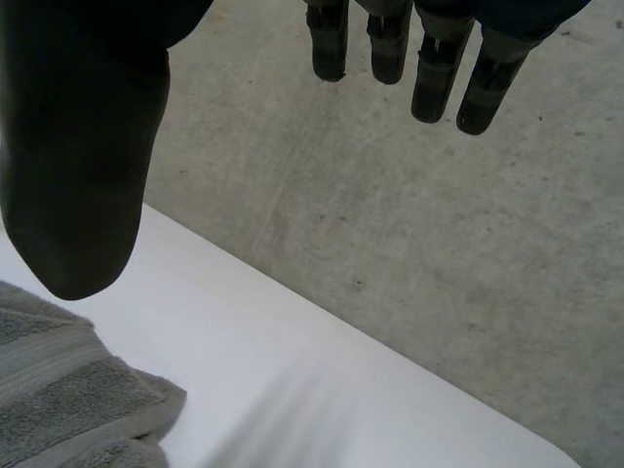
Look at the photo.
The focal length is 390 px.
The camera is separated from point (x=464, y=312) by 64 centimetres.
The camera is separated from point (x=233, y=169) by 75 centimetres.
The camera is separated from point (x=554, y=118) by 57 centimetres.
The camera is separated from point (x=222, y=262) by 71 centimetres.
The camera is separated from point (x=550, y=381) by 61 centimetres.
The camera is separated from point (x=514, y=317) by 62 centimetres.
